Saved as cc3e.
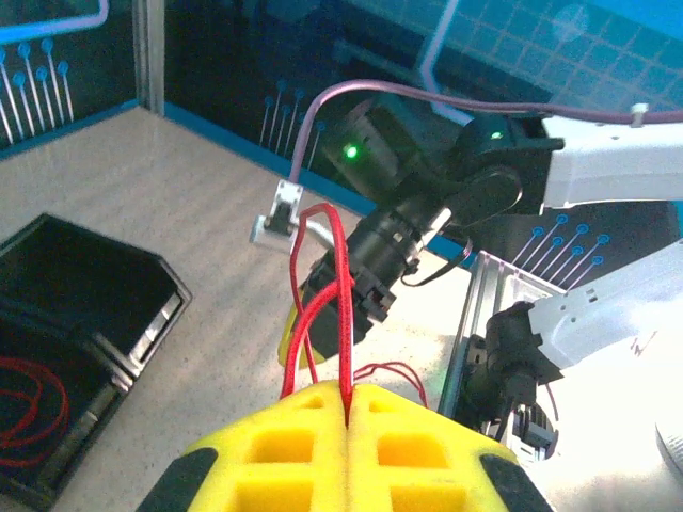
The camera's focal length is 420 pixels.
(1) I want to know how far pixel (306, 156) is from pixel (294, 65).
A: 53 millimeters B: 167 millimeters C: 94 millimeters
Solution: B
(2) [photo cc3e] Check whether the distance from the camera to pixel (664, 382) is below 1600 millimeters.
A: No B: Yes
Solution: B
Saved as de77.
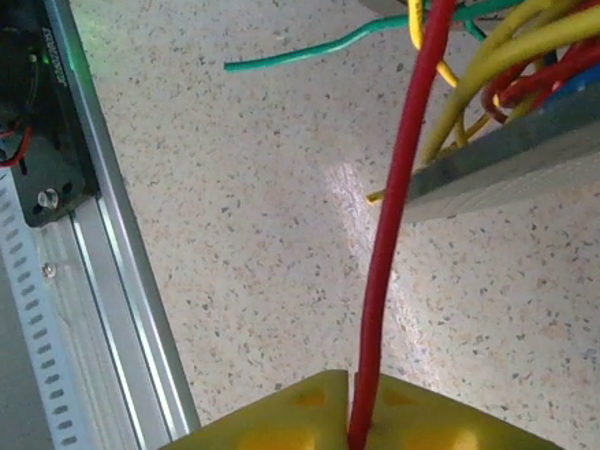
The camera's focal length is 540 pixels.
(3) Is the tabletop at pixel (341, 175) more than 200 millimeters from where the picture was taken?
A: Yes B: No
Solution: A
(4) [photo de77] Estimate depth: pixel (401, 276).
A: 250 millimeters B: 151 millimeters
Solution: A
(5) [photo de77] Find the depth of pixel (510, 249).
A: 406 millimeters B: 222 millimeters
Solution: B
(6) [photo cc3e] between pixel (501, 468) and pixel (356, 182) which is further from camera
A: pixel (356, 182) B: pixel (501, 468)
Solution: A
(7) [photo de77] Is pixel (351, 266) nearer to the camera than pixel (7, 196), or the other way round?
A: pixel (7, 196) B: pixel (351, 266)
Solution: B
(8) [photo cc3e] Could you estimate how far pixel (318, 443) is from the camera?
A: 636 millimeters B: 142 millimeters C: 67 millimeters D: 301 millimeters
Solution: C
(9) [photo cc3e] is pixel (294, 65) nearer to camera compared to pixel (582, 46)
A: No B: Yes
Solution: A
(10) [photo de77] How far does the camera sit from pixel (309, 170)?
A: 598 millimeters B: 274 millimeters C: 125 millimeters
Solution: B
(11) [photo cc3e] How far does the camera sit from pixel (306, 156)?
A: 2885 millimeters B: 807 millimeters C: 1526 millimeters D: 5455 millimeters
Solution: B
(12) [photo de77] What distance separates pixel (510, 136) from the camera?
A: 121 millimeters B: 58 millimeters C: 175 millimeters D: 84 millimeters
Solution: B
